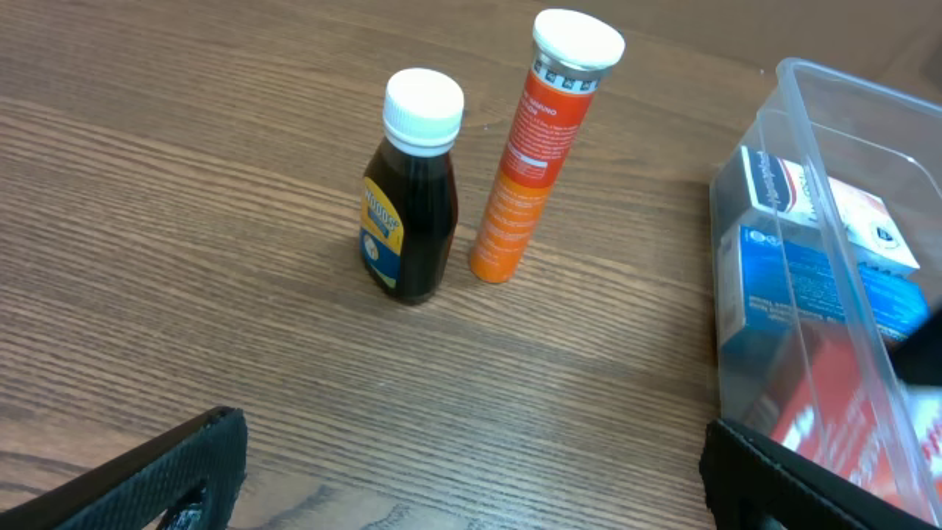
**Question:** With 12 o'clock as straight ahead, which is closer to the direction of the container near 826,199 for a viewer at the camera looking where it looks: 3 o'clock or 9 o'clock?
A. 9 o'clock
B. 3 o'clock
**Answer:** B. 3 o'clock

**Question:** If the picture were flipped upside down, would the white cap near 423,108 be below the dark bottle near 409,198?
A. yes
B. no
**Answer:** A. yes

